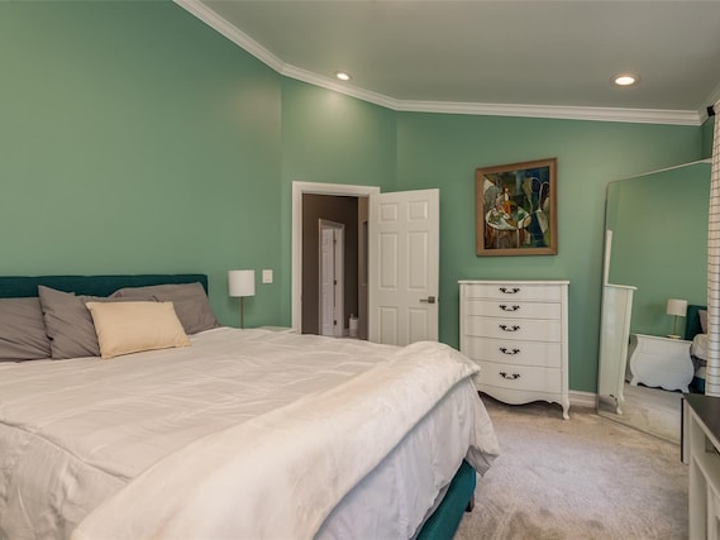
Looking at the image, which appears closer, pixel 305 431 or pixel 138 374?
pixel 305 431

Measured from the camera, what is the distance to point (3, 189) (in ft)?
6.31

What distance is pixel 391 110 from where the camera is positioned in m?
4.16

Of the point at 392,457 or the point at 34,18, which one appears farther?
the point at 34,18

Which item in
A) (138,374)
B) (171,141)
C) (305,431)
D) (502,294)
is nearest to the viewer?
(305,431)

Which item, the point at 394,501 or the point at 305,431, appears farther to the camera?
the point at 394,501

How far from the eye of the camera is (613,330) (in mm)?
3276

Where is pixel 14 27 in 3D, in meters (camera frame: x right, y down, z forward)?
(-1.66, -1.17, 1.96)

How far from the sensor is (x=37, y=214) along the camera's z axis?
6.71 feet

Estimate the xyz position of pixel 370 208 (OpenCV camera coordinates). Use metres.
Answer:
(0.10, -0.62, 4.03)

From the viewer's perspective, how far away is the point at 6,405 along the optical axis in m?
1.20

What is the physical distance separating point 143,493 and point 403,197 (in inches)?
135

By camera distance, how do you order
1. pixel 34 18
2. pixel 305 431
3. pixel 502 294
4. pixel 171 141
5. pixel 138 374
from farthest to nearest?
1. pixel 502 294
2. pixel 171 141
3. pixel 34 18
4. pixel 138 374
5. pixel 305 431

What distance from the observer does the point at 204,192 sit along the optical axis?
114 inches

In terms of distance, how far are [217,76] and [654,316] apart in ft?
12.1

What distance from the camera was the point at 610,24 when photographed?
7.77ft

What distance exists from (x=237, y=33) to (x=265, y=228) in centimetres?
149

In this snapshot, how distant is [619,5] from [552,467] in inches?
105

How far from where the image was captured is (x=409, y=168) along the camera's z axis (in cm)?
420

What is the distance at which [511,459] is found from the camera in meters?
2.49

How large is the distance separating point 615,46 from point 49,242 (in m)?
3.53

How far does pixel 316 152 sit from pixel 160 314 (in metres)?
2.20

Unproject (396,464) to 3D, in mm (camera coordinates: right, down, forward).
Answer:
(109, 578, 1192)
